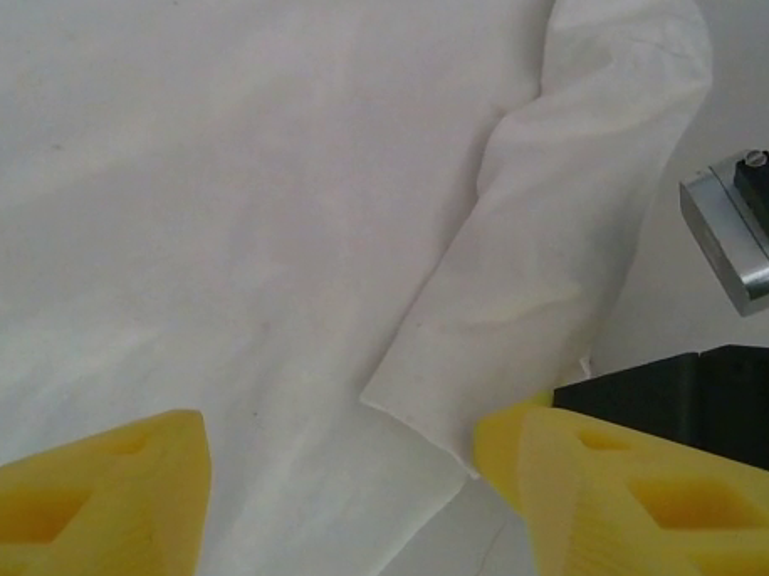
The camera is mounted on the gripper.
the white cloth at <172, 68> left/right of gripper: left
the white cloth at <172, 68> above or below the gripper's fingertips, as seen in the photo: above
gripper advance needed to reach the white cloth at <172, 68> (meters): 0.152
